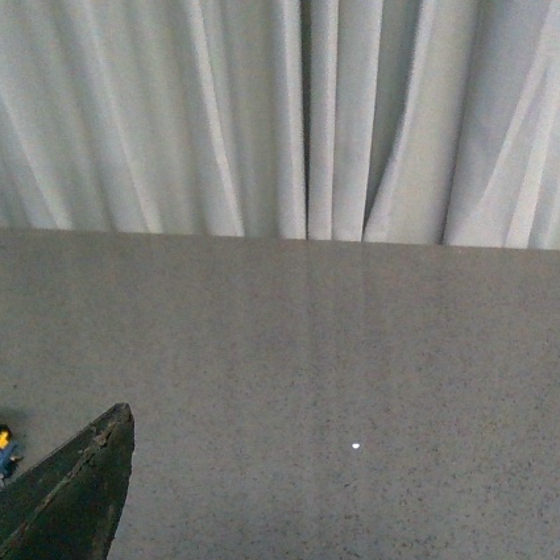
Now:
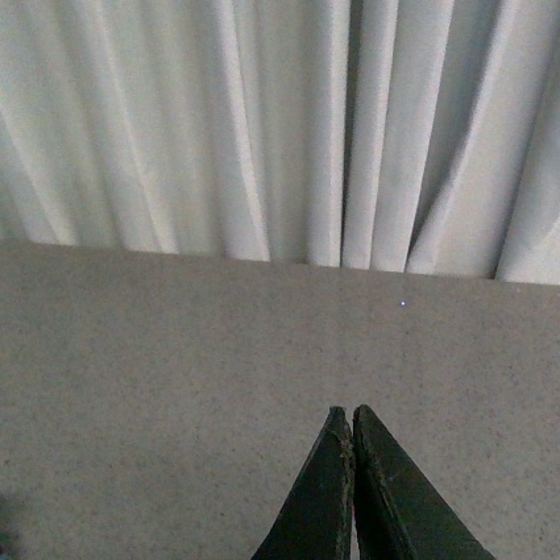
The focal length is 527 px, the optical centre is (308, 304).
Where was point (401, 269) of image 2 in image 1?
[358, 239]
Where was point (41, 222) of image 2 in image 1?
[41, 208]
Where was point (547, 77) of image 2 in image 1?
[468, 63]
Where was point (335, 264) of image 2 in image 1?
[301, 236]
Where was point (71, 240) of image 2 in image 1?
[69, 225]
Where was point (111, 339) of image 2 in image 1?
[103, 298]
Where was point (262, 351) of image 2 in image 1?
[234, 302]
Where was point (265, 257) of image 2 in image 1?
[240, 233]
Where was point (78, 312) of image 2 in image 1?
[74, 280]
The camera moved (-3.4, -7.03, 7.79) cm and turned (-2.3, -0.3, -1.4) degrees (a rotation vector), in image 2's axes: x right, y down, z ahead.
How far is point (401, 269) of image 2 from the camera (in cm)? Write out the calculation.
Match in image 1: (358, 239)
Lens distortion: small
Without the rotation = (358, 239) rotated by (2.3, 0.3, 1.4) degrees = (363, 219)
Shift in y = 219 - 269 = -50 px
Pixels from centre = 219 - 304 = -85 px
Depth = (focal length × move down - pixels from centre × move ahead) / shift = (527 × (-7.03) - (-85) × 7.79) / (-50) = (-3704.81 - (-662.15)) / (-50) = -3042.66 / (-50) = 60.9 cm
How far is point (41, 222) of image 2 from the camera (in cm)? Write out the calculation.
Match in image 1: (41, 208)
Lens distortion: small
Without the rotation = (41, 208) rotated by (2.3, 0.3, 1.4) degrees = (45, 180)
Shift in y = 180 - 222 = -42 px
Pixels from centre = 180 - 304 = -124 px
Depth = (focal length × move down - pixels from centre × move ahead) / shift = (527 × (-7.03) - (-124) × 7.79) / (-42) = (-3704.81 - (-965.96)) / (-42) = -2738.85 / (-42) = 65.2 cm
